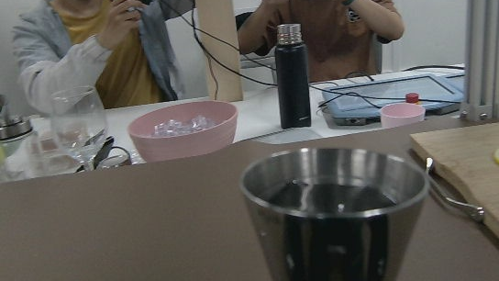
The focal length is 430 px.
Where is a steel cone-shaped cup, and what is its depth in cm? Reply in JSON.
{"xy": [316, 262], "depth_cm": 17.5}
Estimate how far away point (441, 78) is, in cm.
108.3
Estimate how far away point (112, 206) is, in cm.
47.3
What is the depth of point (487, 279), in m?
0.314
